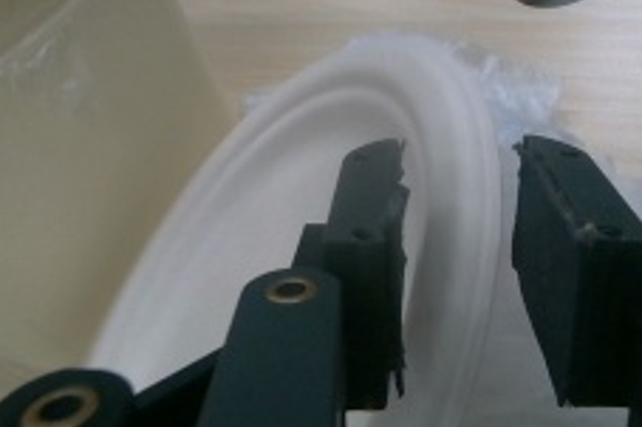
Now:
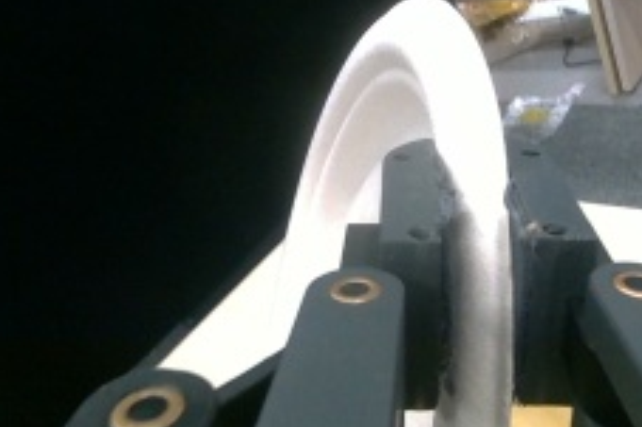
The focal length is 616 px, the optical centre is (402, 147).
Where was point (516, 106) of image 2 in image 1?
out of view
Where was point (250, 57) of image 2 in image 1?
out of view
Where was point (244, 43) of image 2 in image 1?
out of view
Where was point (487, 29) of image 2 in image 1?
out of view
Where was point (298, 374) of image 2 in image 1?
on the gripper
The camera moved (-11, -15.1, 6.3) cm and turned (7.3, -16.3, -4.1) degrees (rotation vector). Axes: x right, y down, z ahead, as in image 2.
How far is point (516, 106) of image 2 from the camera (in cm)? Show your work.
Same point in image 1: out of view, so can't triangulate
Depth by eye ≈ 195.2 cm
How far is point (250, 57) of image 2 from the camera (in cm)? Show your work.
Same point in image 1: out of view, so can't triangulate
Depth by eye ≈ 137.6 cm
